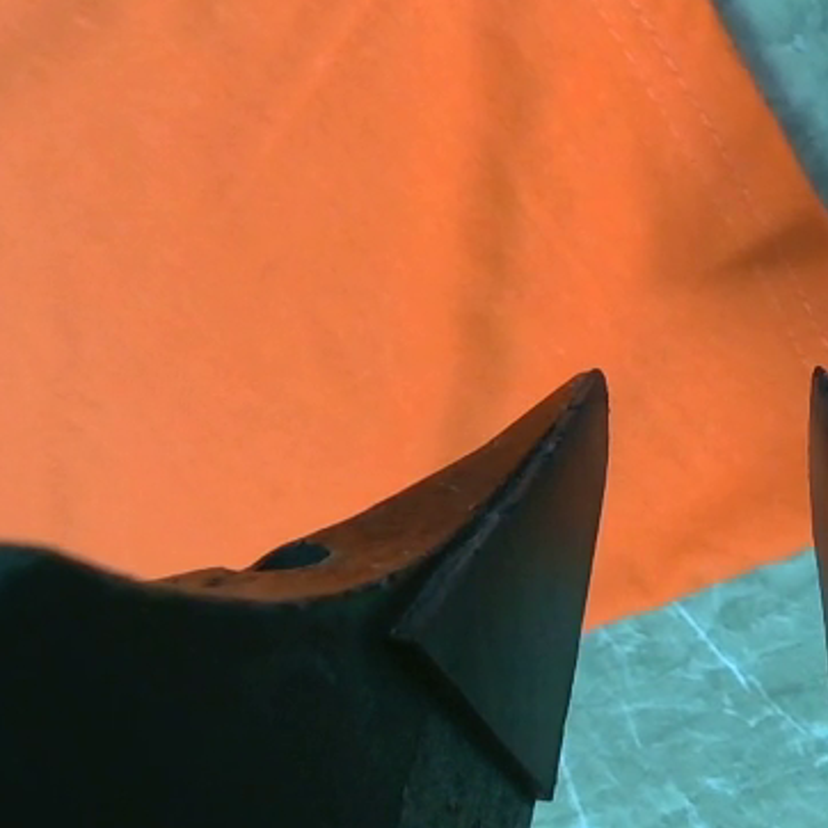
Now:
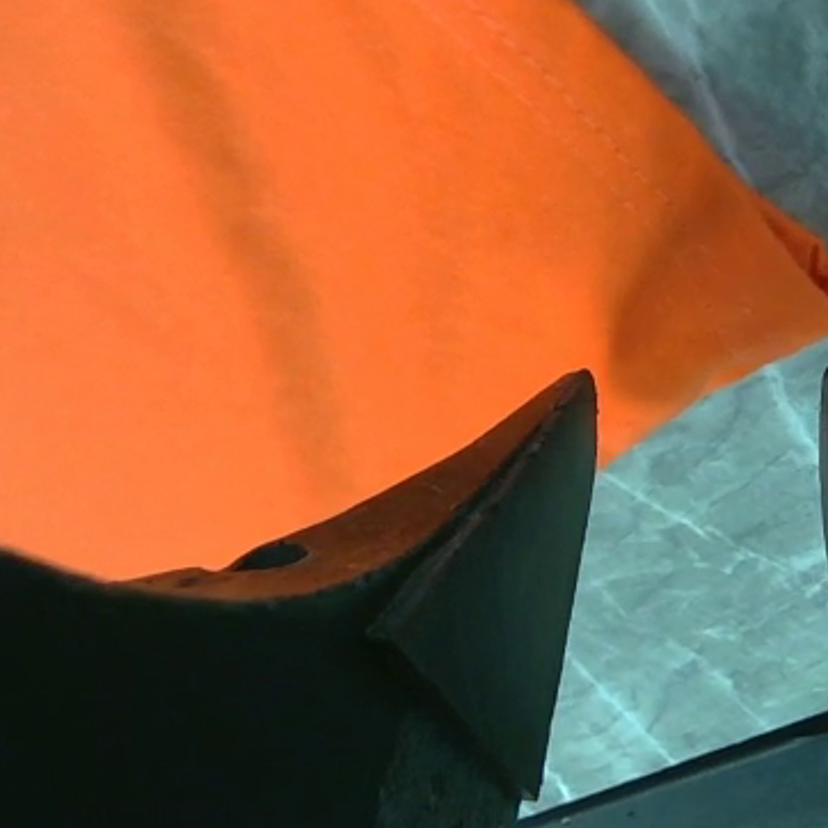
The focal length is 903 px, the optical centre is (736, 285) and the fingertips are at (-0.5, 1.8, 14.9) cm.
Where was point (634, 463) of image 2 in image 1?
[708, 601]
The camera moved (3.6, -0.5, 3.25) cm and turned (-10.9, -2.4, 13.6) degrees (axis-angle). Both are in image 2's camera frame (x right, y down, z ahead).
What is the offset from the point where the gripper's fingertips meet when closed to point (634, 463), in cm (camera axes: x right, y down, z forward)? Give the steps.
Same point in image 1: (708, 601)
Lens distortion: small
With the camera's turn undone = (708, 601) rotated by (10.9, 2.4, -13.6) degrees = (798, 413)
Shift in x = 798 - 634 = 164 px
Pixels from centre = 798 - 736 = 62 px
Depth = (focal length × move right - pixels from centre × move ahead) / shift = (903 × 3.6 - 62 × 3.25) / 164 = (3250.8 - 201.5) / 164 = 3049.3 / 164 = 18.6 cm
Right of the camera = (x - centre x) × depth / focal length = (634 - 736) × 18.6 / 903 = -2.1 cm
Down from the camera = (y - centre y) × depth / focal length = (463 - 285) × 18.6 / 903 = 3.7 cm
Offset = (right, down, depth) - fingertips = (-2.1, 3.7, 18.6) - (-0.5, 1.8, 14.9) = (-1.6, 1.9, 3.7) cm
Between the fingers? no
